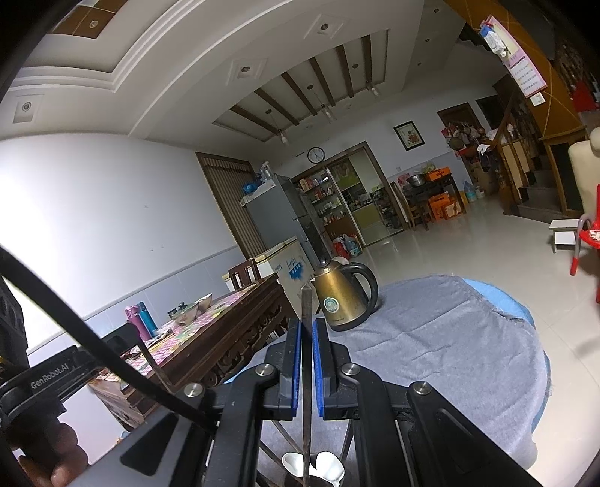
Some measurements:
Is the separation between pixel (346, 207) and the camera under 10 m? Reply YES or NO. YES
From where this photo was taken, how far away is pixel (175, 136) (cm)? 220.5 cm
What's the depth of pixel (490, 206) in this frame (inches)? 113.8 in
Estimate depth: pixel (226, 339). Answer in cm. 79.3 cm
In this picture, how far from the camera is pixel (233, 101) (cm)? 219.8 cm
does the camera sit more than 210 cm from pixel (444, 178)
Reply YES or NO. YES
